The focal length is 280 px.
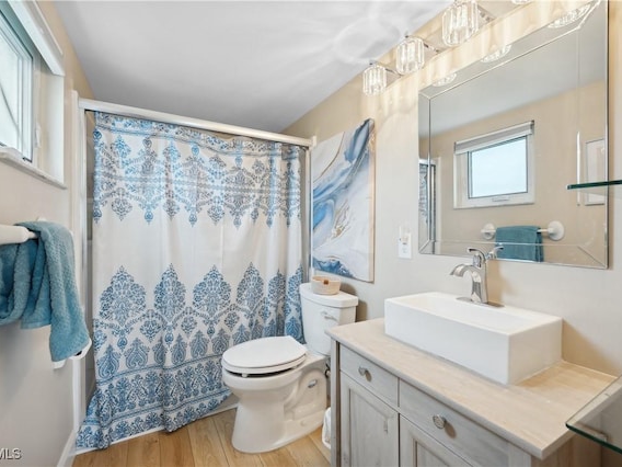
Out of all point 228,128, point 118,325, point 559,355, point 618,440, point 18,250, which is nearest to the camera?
point 618,440

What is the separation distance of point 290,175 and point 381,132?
0.78 metres

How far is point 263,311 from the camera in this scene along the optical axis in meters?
2.06

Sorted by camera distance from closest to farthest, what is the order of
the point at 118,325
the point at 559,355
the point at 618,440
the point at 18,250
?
the point at 618,440 → the point at 18,250 → the point at 559,355 → the point at 118,325

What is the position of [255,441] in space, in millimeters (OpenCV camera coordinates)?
(-306, 1134, 1521)

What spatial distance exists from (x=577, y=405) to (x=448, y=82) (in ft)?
4.00

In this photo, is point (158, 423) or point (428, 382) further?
point (158, 423)

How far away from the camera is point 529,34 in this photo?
3.41ft

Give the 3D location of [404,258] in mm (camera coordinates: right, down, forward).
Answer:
(479, 127, 1482)

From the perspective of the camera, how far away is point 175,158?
1716mm

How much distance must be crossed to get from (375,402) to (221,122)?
7.73ft

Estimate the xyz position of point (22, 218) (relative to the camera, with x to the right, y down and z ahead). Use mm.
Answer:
(-949, -49, 870)

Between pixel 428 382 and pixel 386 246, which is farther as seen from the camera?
pixel 386 246

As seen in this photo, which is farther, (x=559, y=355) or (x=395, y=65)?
(x=395, y=65)

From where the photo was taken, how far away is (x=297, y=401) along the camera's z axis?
66.8 inches

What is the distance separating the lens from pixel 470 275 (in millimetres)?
1189

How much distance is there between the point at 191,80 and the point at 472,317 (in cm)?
202

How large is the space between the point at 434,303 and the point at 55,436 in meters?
1.75

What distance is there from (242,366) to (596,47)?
1.85 meters

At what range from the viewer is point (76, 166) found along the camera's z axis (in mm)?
1406

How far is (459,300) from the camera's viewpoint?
3.85ft

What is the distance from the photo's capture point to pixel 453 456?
748 millimetres

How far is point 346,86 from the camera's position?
1.85m
